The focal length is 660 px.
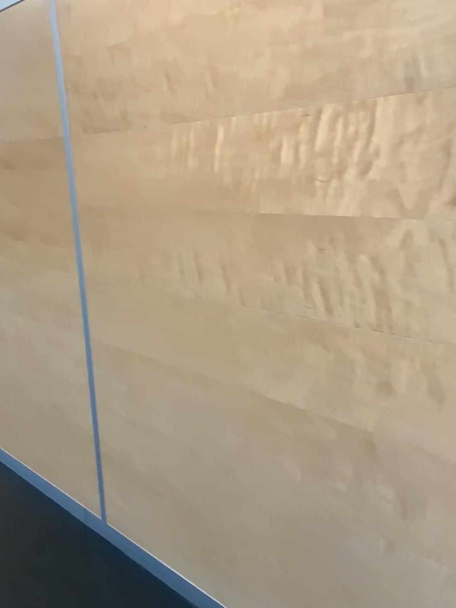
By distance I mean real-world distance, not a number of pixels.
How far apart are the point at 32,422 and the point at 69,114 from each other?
146cm

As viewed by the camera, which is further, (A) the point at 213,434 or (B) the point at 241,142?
(A) the point at 213,434

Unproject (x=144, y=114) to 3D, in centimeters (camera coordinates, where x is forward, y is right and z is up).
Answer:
(195, -25, 56)

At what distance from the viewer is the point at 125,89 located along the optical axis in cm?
200

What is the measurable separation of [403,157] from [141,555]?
5.86ft

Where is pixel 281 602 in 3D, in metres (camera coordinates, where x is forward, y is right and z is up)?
(1.89, 0.15, -0.85)

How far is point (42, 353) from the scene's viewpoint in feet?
9.25

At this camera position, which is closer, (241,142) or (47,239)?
(241,142)

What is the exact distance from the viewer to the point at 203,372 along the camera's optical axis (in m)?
1.97

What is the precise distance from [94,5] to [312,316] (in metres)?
1.23

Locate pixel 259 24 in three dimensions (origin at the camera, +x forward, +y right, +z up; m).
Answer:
(1.54, 0.07, 0.66)

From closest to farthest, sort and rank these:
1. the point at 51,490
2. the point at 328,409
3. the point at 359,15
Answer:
the point at 359,15 < the point at 328,409 < the point at 51,490

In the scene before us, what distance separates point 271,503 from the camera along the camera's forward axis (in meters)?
1.84

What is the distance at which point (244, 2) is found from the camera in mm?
1566

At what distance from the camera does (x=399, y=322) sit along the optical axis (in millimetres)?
1408

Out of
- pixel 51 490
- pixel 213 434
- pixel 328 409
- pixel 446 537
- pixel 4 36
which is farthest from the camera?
pixel 51 490

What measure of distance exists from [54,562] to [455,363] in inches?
71.1

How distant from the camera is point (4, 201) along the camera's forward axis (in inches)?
112

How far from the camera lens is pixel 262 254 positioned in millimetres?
1686

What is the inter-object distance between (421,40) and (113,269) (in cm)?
132

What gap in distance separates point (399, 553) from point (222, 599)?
0.82 meters

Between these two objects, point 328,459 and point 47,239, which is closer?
point 328,459

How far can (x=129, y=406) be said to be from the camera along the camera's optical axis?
2.34m
